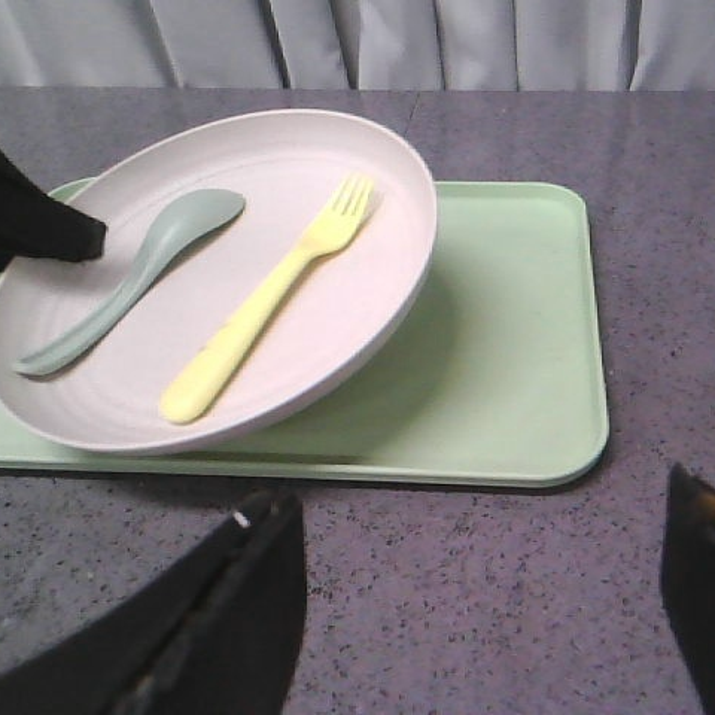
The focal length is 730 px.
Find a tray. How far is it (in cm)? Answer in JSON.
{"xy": [484, 391], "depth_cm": 37.1}
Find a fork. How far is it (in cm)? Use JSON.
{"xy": [198, 383], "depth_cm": 34.4}
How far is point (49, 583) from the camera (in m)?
0.297
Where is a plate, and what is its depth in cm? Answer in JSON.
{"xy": [285, 157], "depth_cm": 43.7}
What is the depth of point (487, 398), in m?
0.366
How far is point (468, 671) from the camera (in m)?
0.265
